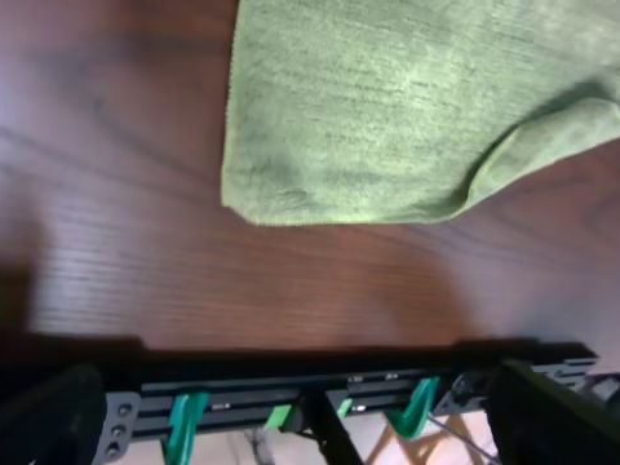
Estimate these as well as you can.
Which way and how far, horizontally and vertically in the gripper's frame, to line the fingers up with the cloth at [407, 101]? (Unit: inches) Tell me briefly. The gripper should go 2.7 inches right and 1.3 inches up.
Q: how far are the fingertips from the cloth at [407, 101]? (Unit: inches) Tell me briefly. Distance is 7.8 inches.
